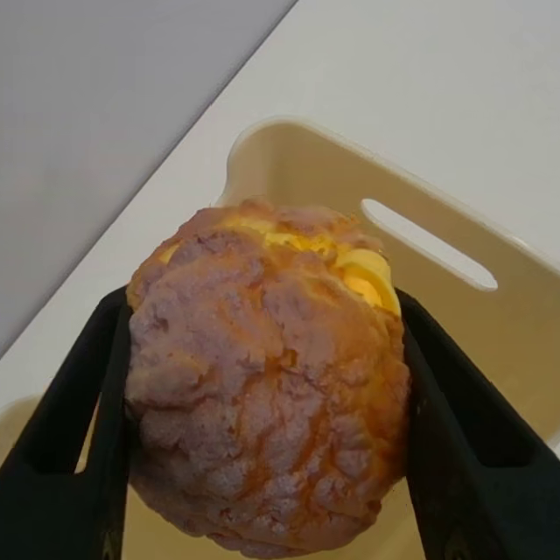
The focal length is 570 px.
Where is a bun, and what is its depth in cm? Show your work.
Position in the image: (269, 381)
Endpoints: (126, 376), (409, 383)
Size in the image = sqrt((409 - 126)^2 + (383 - 376)^2) = 283 px
Actual size ≈ 5.3 cm
Distance from the camera = focal length * actual size / size in the image = 570 * 5.3 / 283 = 10.7 cm
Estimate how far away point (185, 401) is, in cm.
10.0
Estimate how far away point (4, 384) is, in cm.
29.4
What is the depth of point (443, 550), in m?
0.091
